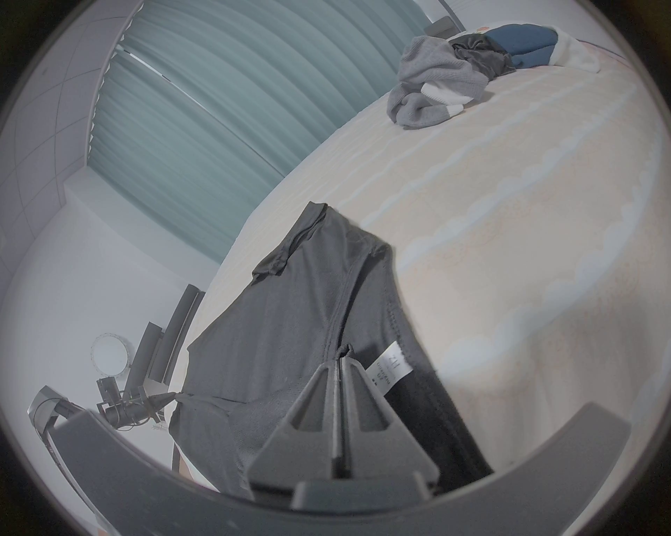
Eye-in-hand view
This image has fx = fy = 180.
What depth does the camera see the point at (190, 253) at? 205 cm
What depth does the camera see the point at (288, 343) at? 16 cm
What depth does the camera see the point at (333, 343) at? 13 cm
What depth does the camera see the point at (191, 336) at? 58 cm
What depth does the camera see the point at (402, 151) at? 22 cm
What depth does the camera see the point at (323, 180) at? 40 cm
